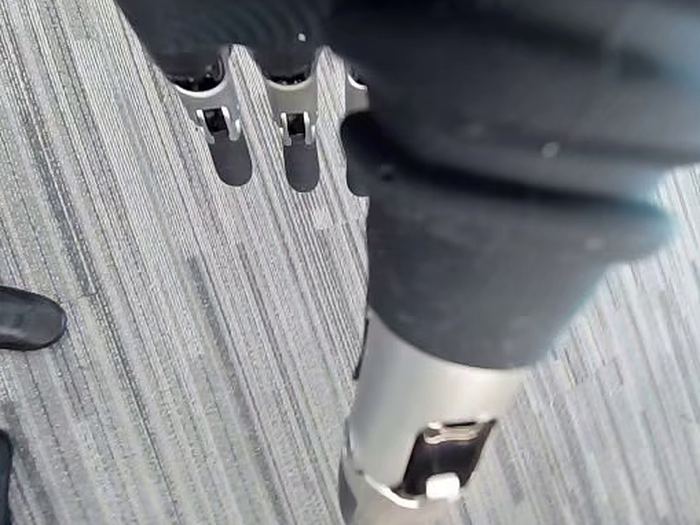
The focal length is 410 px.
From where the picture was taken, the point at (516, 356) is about 63 millimetres away.
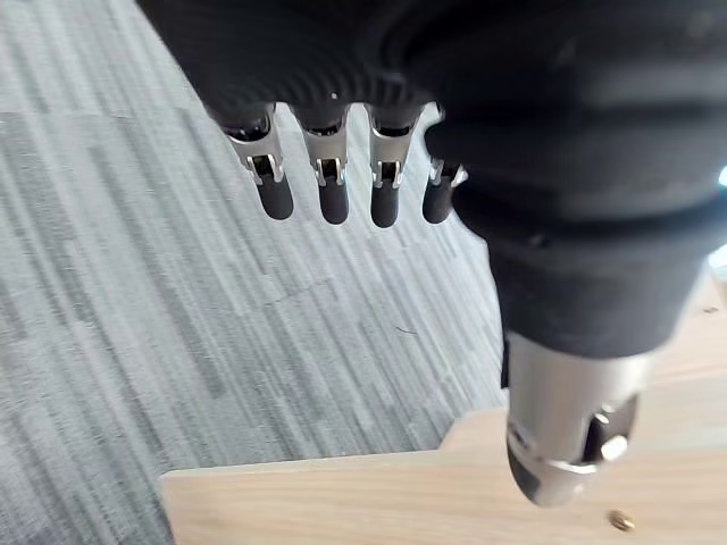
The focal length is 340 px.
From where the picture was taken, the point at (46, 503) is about 441 millimetres away.
